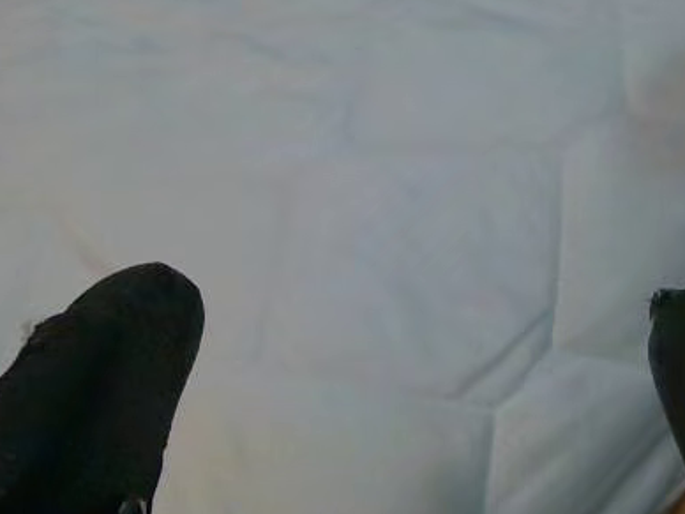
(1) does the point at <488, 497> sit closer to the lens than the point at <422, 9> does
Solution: Yes.
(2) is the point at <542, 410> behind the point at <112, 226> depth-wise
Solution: No.
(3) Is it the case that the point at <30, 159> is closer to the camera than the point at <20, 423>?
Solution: No.
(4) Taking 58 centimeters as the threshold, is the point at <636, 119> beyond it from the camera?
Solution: No.
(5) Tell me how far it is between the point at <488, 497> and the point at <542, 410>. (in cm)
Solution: 4.0 centimeters.
